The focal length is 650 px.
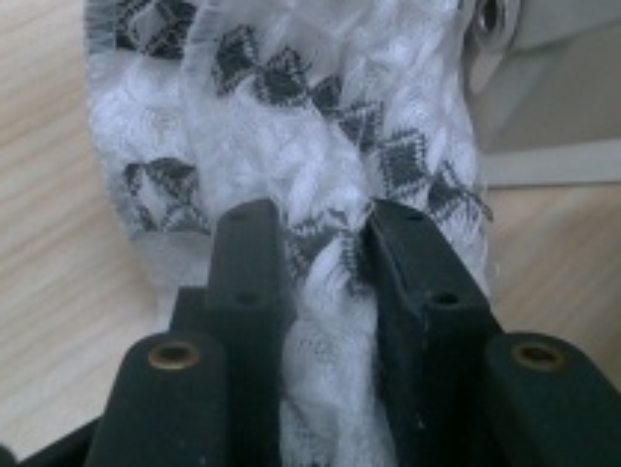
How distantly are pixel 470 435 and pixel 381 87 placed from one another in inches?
2.27

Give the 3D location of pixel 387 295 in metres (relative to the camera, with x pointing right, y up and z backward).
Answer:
(0.010, -0.008, -0.089)

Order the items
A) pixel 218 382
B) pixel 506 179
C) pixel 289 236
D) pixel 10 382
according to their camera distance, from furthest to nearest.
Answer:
pixel 506 179 > pixel 10 382 > pixel 289 236 > pixel 218 382

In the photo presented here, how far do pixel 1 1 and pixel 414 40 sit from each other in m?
0.110

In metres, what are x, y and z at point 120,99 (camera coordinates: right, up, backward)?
(-0.035, 0.024, -0.114)

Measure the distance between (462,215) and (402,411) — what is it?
1.44 inches

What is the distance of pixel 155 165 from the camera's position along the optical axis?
0.107m

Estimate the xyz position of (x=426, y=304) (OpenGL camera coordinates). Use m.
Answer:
(0.014, -0.009, -0.079)

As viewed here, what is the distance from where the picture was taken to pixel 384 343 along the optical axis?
9.0 cm

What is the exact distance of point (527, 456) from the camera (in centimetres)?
6.3

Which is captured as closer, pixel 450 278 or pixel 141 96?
pixel 450 278

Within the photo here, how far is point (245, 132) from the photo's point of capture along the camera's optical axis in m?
0.104

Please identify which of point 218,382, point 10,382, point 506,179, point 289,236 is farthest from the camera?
point 506,179

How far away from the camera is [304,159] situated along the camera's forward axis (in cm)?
10.2

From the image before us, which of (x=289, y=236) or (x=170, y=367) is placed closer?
(x=170, y=367)

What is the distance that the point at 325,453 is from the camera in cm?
8.4

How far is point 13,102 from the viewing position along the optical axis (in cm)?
14.4

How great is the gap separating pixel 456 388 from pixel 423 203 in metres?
0.035

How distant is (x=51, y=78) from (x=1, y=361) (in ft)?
0.223

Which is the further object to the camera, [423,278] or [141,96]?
[141,96]

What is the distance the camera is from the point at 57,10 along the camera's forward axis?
15.8 centimetres

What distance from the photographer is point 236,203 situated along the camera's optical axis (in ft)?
0.331

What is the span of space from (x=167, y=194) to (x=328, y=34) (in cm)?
3.8
